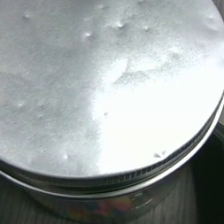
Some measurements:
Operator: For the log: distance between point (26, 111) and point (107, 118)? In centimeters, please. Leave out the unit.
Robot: 2.1
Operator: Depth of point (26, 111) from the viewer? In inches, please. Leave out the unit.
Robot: 3.4
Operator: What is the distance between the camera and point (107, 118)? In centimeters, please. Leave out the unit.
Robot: 8.6
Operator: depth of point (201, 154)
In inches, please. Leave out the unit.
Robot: 5.0
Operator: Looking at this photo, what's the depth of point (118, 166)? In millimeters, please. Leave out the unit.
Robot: 81
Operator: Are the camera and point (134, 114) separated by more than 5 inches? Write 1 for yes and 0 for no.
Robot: 0
